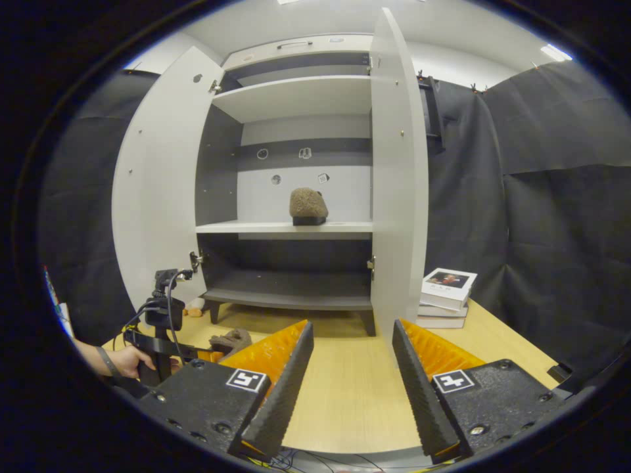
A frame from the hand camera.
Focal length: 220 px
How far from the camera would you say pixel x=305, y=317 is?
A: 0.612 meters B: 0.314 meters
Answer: A
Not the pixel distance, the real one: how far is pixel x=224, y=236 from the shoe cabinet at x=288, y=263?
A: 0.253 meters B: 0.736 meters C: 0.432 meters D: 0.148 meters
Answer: A
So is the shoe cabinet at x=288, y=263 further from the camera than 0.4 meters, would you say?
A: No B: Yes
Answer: B
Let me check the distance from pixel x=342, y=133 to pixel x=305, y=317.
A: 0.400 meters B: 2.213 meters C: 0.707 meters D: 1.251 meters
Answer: C
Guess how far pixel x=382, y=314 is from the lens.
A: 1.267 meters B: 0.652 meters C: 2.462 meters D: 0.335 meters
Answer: D
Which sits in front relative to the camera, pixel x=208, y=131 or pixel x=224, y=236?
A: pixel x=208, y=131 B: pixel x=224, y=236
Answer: A
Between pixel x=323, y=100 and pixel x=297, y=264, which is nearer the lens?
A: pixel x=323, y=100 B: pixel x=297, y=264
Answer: A
